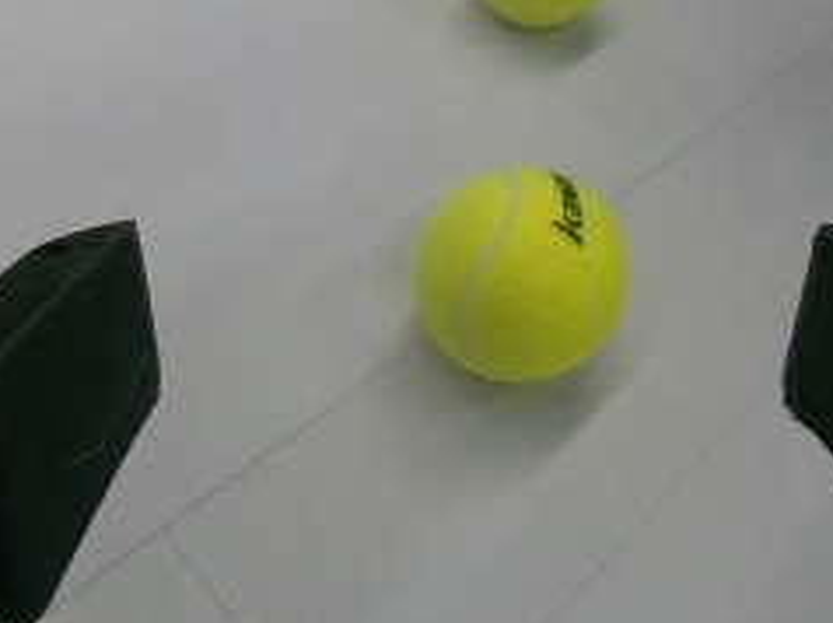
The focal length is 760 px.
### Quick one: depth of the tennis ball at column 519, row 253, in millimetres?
210

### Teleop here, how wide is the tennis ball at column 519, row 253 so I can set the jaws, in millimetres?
61

